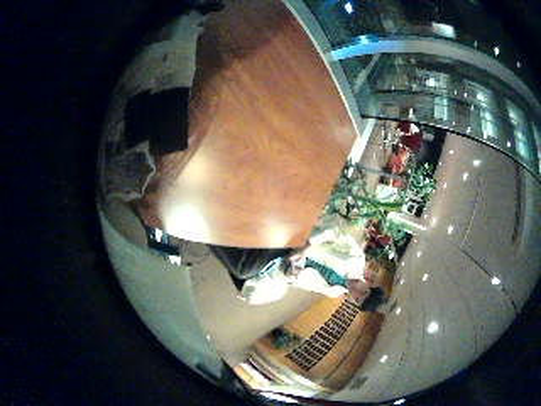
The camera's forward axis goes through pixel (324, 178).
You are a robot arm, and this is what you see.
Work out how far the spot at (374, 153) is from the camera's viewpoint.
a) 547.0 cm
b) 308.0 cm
b)
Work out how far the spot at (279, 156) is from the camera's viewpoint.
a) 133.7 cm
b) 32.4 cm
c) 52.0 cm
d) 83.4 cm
b)
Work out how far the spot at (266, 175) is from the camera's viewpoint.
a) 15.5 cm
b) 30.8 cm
b)
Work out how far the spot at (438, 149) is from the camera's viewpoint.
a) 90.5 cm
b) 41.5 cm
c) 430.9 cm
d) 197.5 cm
c)
